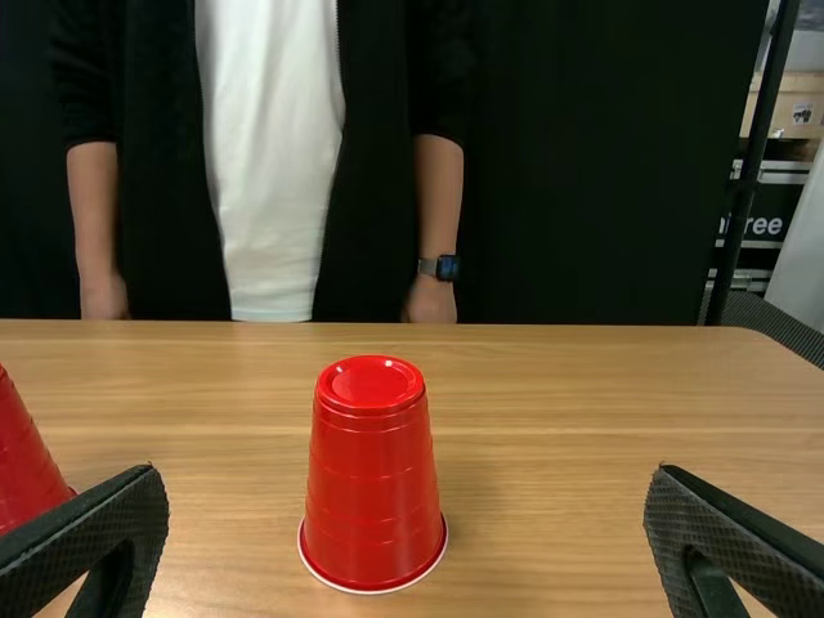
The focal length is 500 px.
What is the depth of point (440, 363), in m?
0.546
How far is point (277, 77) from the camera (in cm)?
58.2
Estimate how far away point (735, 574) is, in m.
0.069
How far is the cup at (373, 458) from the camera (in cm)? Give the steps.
True span ≈ 13.9 cm
Edges: (373, 355), (373, 594)
Span in the image = 594 − 355 = 239 px
Distance from the camera = focal length × true span / span in the image = 500 × 13.9 / 239 = 29.1 cm
